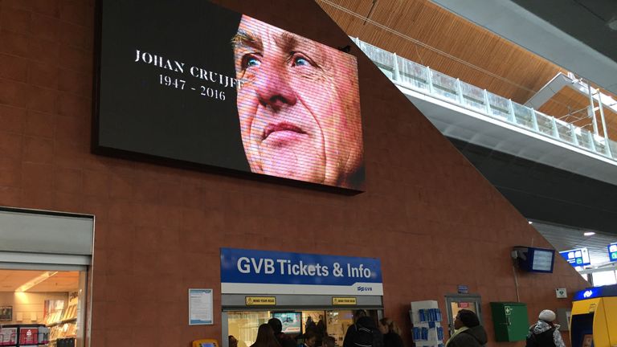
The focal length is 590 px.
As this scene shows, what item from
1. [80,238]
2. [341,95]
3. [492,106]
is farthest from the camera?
[492,106]

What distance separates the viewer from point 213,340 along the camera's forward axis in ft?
19.5

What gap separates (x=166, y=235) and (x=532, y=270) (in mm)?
6508

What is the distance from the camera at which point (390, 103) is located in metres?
8.95

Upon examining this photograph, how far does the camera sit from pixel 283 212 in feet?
23.1

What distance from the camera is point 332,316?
7508 mm

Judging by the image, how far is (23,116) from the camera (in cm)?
531

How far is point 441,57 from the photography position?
17.1 meters

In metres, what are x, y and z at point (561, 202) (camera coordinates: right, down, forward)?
(7.62, 0.86, 17.64)

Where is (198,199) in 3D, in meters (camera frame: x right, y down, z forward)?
(-1.18, 0.28, 6.29)

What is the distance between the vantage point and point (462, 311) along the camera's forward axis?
5.00 m

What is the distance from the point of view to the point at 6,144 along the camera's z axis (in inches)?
203

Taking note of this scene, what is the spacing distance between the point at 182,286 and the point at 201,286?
0.72 feet

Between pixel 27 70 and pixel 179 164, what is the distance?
1677mm

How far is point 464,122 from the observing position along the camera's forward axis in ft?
44.6

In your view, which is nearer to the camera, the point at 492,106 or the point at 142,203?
the point at 142,203

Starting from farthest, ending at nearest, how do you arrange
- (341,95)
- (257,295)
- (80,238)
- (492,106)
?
(492,106) > (341,95) > (257,295) > (80,238)

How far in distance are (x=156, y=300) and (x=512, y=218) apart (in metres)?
6.79

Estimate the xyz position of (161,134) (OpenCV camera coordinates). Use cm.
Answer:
(-149, -40, 597)

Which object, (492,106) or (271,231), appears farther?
(492,106)

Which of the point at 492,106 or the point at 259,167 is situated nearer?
the point at 259,167

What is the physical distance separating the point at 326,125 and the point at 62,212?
3.51 m

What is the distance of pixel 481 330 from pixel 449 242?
4.08 meters
